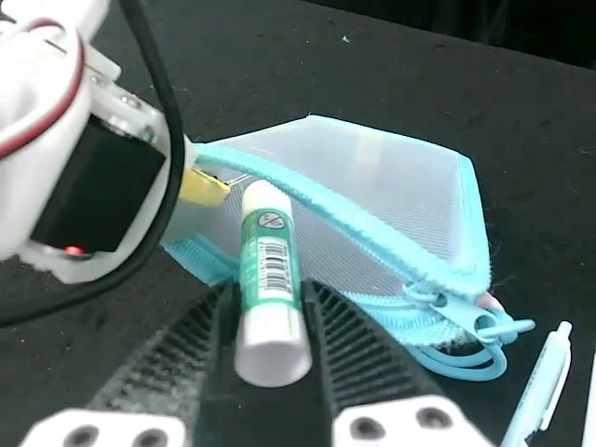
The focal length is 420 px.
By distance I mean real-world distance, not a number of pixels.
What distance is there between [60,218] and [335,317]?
0.07m

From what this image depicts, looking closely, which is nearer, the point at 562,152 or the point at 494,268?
the point at 494,268

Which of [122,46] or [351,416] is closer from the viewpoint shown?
[351,416]

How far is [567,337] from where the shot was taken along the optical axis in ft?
0.75

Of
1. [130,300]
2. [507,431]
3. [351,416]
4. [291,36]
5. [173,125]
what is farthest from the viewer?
[291,36]

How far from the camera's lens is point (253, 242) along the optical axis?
144mm

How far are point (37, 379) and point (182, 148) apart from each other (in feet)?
0.64

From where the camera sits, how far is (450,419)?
2.97 inches

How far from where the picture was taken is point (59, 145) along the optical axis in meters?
0.09

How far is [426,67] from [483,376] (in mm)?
281

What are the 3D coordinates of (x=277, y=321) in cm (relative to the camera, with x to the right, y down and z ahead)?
(-0.9, 2.8, 11.8)

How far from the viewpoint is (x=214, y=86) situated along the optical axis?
1.255 ft

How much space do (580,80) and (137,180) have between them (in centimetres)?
40.3

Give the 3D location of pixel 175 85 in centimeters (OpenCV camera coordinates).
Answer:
(-12.1, -12.7, 38.5)

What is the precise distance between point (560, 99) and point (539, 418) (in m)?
0.27

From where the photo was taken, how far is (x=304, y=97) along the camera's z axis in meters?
0.37

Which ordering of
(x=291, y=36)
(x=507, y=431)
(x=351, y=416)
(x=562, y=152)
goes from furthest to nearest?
(x=291, y=36) > (x=562, y=152) > (x=507, y=431) > (x=351, y=416)

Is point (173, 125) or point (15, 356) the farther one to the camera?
point (15, 356)

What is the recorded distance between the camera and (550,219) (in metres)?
0.28

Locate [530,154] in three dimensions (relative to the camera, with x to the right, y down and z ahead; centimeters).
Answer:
(16.7, -5.3, 31.8)

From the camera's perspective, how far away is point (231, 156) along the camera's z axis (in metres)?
0.15

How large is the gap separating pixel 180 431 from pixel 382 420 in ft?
0.12

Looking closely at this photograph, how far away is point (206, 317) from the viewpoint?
106mm
